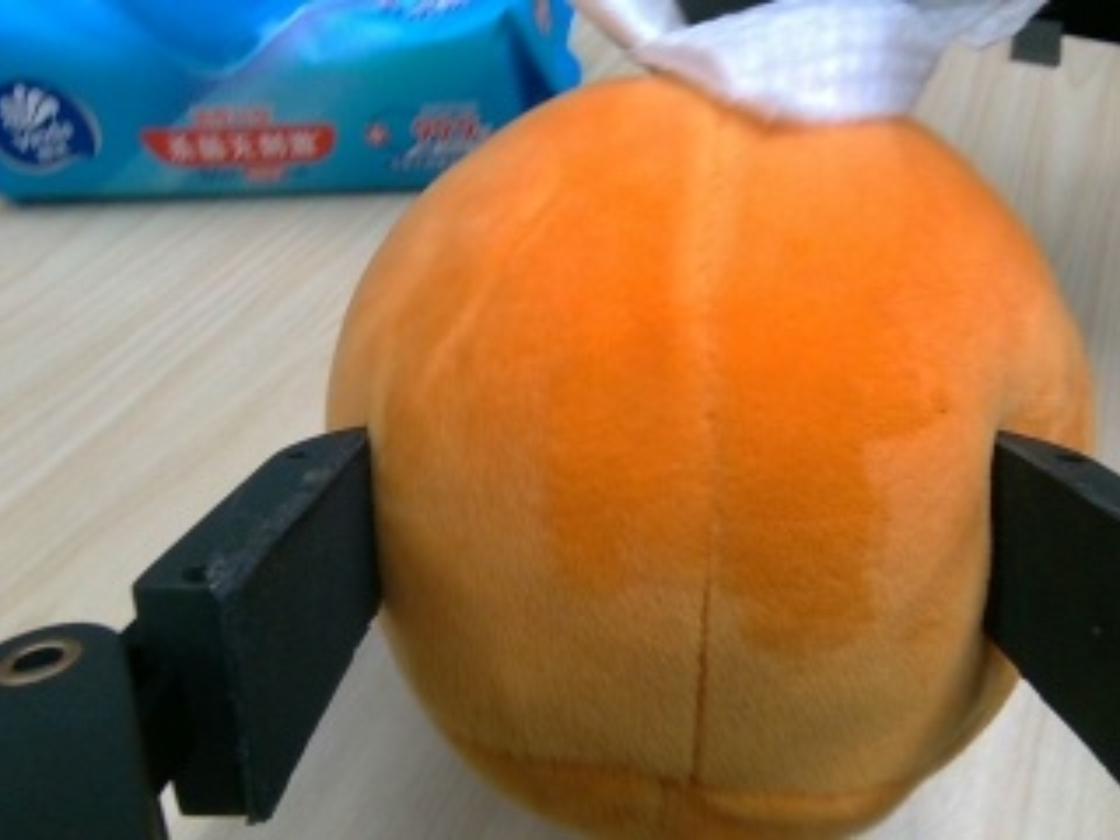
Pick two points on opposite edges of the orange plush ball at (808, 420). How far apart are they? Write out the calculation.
Real span ≈ 9.9 cm
Opposite edges: (330, 420), (1093, 420)
Span in pixels = 1093 - 330 = 763 px
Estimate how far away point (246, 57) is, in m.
0.228
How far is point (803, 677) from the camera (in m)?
0.074
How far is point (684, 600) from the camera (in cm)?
7.3
